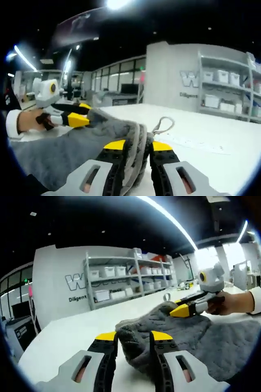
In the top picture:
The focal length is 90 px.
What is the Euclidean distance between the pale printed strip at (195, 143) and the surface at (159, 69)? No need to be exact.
Approximately 2.5 m
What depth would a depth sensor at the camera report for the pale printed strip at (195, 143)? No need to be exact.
Approximately 0.2 m
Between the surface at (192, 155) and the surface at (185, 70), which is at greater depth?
The surface at (185, 70)
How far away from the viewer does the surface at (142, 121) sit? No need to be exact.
Approximately 0.4 m
